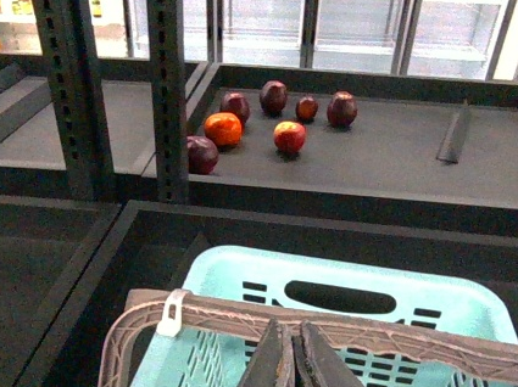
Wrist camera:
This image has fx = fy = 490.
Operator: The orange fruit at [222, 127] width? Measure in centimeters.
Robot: Best guess: 8.5 centimeters.
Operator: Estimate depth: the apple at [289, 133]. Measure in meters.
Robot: 1.119 meters or so.
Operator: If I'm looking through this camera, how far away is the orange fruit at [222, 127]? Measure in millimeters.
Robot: I'd say 1119 millimeters.
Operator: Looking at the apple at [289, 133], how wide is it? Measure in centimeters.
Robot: The apple at [289, 133]: about 7.0 centimeters.
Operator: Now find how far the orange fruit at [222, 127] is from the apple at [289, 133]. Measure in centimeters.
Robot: I get 15.5 centimeters.
